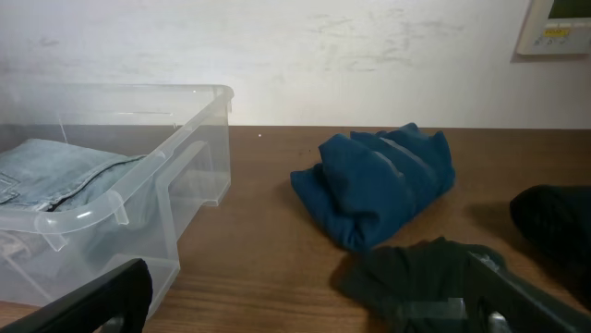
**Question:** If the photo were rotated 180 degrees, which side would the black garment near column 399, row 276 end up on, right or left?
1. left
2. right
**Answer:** 1.

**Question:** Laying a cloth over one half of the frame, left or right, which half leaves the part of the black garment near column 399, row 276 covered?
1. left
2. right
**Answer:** 2.

